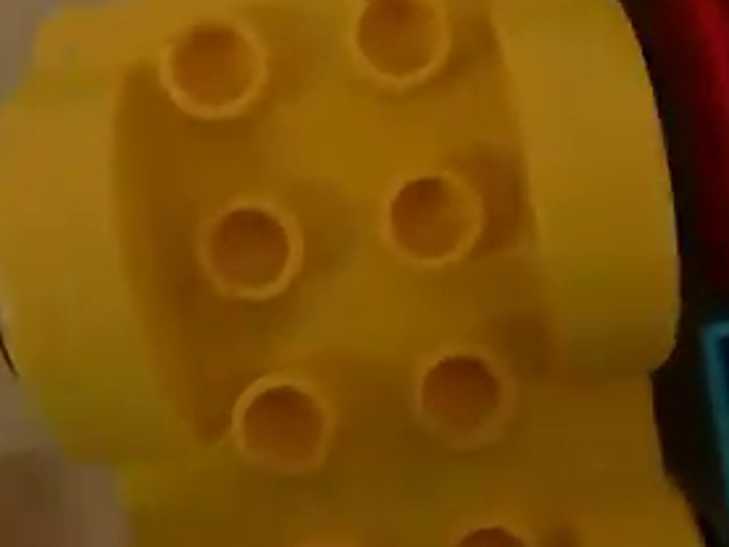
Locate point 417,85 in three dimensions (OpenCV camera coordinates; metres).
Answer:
(0.005, -0.016, 0.088)

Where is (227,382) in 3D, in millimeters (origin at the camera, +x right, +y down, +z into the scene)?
(-12, 10, 94)

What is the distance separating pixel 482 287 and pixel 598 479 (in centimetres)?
2.1

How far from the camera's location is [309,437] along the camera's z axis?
9.4 centimetres

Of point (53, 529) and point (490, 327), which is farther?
point (53, 529)

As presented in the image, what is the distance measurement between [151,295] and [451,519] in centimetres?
3.4

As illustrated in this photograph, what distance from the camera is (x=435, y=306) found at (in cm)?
9.2

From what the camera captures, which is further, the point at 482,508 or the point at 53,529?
the point at 53,529

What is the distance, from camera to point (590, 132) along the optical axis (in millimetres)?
82

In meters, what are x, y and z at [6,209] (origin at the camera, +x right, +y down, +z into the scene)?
(-0.029, -0.005, 0.086)

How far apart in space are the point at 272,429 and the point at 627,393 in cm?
3.2

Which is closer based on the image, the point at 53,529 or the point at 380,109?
the point at 380,109

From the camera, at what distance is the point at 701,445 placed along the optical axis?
0.345ft

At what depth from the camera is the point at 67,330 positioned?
0.283ft

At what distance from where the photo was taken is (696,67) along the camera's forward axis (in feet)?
0.30

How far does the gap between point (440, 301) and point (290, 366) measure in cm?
1.5

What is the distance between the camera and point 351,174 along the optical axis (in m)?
0.09

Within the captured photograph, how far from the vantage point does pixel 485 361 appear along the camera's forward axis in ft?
0.30

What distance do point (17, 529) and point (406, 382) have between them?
5.4cm

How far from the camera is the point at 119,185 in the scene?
0.09 m
